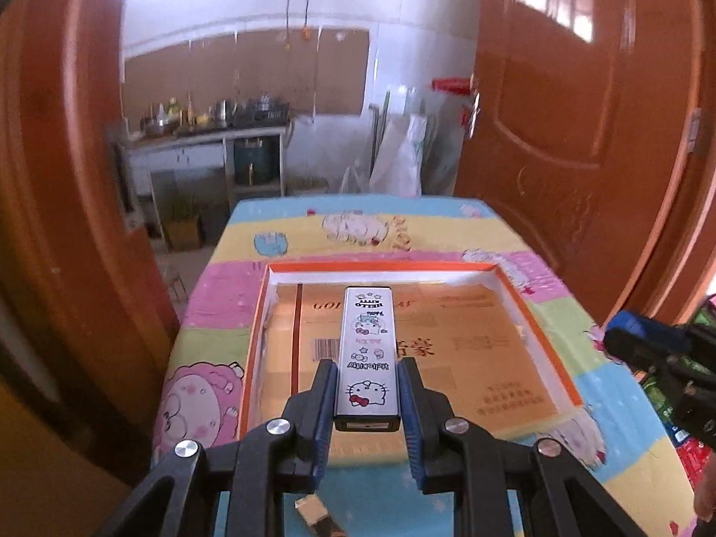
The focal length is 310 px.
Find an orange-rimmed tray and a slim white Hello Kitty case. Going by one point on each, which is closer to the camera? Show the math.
Orange-rimmed tray: pixel (505, 356), depth ≈ 30.4 cm
Slim white Hello Kitty case: pixel (368, 353), depth ≈ 12.3 cm
Compare the depths: 12.3 < 30.4
Closer: slim white Hello Kitty case
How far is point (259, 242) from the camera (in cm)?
44.9
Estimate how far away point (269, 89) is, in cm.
167.3
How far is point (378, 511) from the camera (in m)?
0.180
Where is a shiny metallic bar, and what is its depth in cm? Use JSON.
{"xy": [329, 534], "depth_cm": 15.2}
